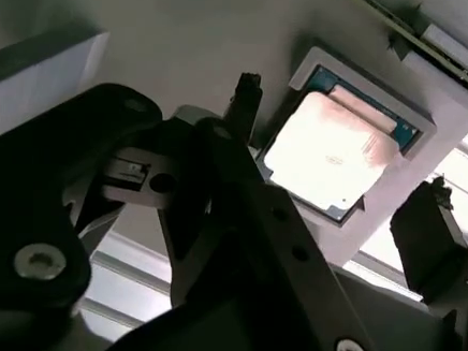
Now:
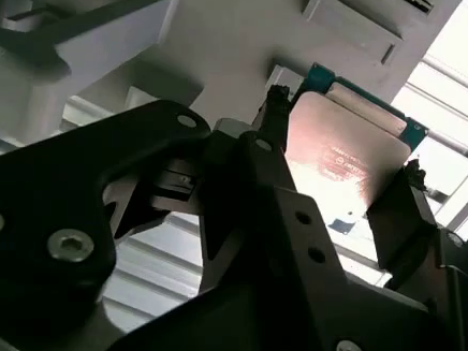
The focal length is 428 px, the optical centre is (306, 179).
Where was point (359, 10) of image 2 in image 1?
[374, 76]
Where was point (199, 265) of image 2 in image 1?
out of view
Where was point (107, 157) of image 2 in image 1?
on the gripper
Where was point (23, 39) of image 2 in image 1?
out of view
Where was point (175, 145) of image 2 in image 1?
on the gripper
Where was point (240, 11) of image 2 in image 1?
[200, 66]
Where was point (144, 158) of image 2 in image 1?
on the gripper
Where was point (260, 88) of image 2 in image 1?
hidden
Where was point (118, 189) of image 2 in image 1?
on the gripper
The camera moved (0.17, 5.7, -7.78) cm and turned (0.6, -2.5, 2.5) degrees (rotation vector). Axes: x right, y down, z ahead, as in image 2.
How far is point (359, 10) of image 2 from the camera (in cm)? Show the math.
Same point in image 1: (374, 76)
Lens distortion: small
With the camera's turn undone = (374, 76) rotated by (-0.6, 2.5, -2.5) degrees = (389, 77)
Disparity in y = 77 - 10 = 67 px
Pixels from centre = 77 - 179 = -102 px
Depth = (focal length * move down - pixels from centre * move ahead) / disparity = (428 * 5.7 - (-102) * (-7.78)) / 67 = (2439.6 - 793.56) / 67 = 1646.04 / 67 = 24.6 cm
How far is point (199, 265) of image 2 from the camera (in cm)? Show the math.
Same point in image 1: out of view, so can't triangulate
Estimated depth: about 36.3 cm
